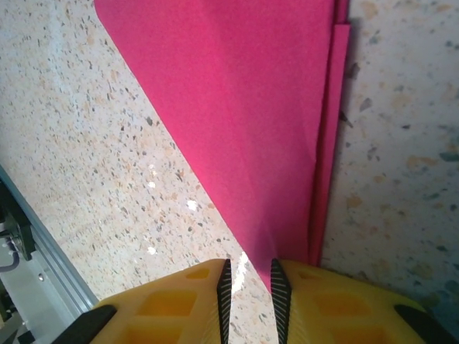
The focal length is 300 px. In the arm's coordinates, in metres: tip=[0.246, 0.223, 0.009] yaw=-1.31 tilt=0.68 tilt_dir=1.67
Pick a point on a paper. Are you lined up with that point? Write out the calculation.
Paper: at (228, 53)
Spot straight below the gripper: (262, 265)
Offset right in the picture ~ -0.010 m
Offset up in the picture ~ 0.064 m
Picture right, in the arm's axes = (cos(yaw), sin(yaw)) = (cos(-1.31), sin(-1.31)) = (0.258, -0.966)
Picture up, in the arm's axes = (-sin(yaw), cos(yaw)) = (0.966, 0.258)
Move = offset right * picture right + offset up * picture up = -0.010 * (0.258, -0.966) + 0.064 * (0.966, 0.258) = (0.059, 0.026) m
New position = tip + move = (0.246, 0.223) + (0.059, 0.026) = (0.305, 0.249) m
Distance to move = sqrt(0.059**2 + 0.026**2) = 0.064 m
Lined up (within 0.02 m)? 0.064 >= 0.02, so no
